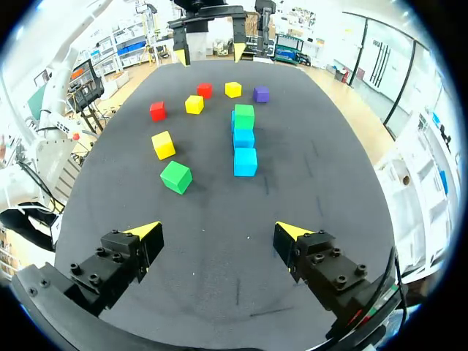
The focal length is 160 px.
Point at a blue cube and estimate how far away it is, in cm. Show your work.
Location: (244, 156)
Opposite edges: (245, 148), (245, 176)
Size in pixels = 176 − 148 = 28 px
Physical size ≈ 4.0 cm
Distance from the camera = focal length × physical size / size in pixels = 160 × 4.0 / 28 = 22.9 cm
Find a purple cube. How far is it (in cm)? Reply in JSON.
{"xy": [260, 91], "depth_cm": 32.4}
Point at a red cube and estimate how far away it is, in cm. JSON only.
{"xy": [156, 110], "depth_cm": 28.7}
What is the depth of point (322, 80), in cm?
240.3
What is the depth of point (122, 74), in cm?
213.3
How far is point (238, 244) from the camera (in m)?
0.174
